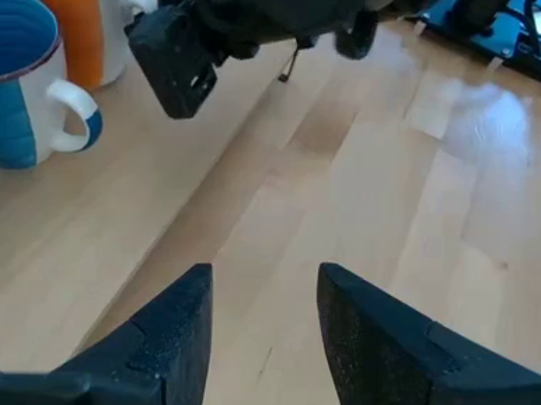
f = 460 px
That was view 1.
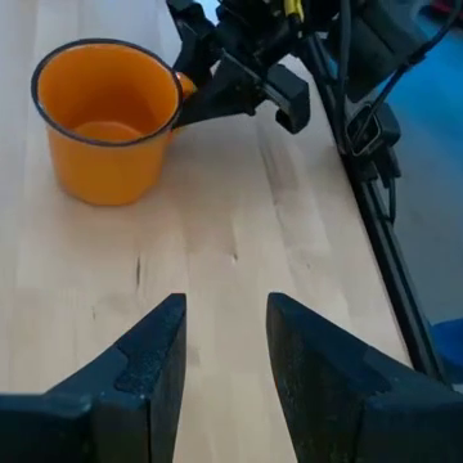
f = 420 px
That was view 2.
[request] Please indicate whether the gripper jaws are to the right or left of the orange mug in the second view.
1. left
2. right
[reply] 2. right
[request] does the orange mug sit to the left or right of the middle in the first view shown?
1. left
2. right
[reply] 1. left
